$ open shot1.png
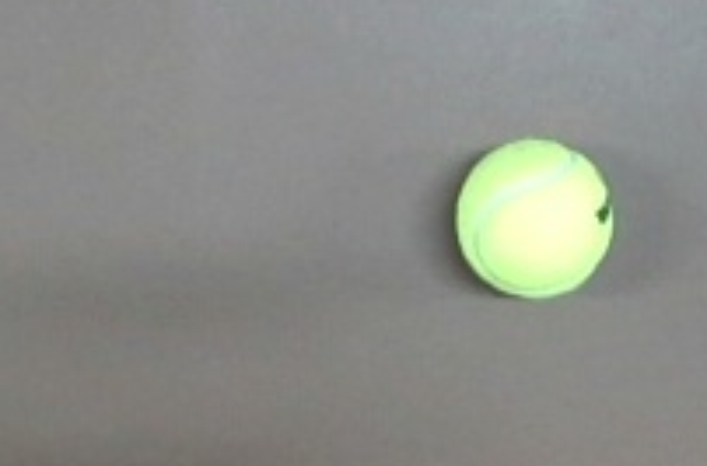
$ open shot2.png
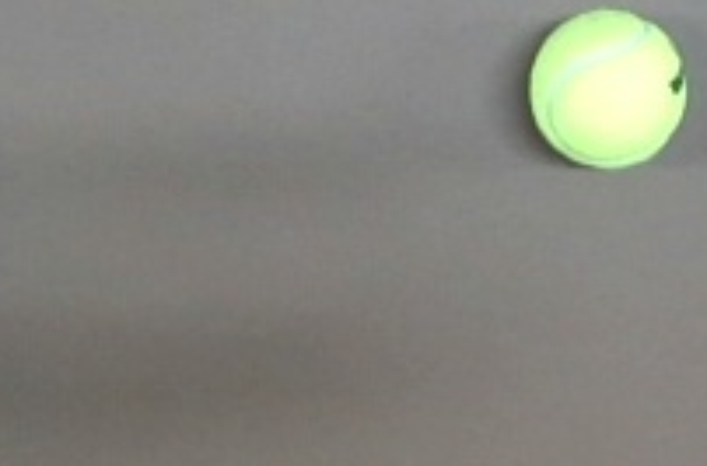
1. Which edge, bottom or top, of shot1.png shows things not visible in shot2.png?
top
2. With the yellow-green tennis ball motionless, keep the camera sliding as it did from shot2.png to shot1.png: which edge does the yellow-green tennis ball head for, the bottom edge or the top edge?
the bottom edge
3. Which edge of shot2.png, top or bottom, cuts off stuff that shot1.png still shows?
top
